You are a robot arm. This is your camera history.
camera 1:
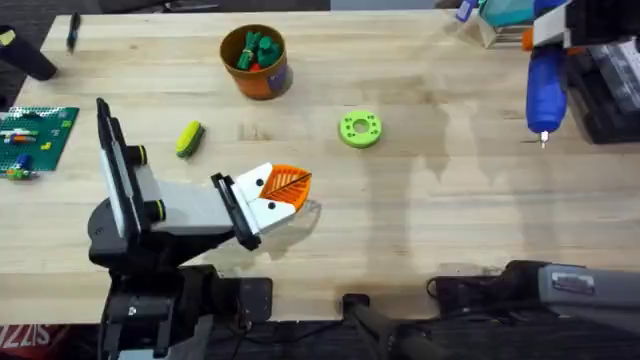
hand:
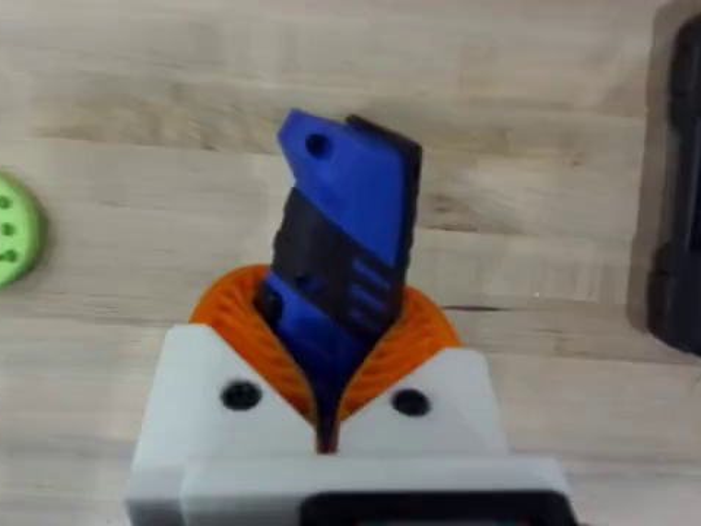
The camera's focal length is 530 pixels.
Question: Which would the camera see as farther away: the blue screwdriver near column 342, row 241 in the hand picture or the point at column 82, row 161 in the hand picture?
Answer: point at column 82, row 161 in the hand picture

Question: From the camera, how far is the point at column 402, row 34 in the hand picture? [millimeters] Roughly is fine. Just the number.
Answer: 390

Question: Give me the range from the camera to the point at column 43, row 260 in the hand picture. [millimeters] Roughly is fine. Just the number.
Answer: 387

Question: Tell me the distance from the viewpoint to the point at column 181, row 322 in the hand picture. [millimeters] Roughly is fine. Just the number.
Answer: 403

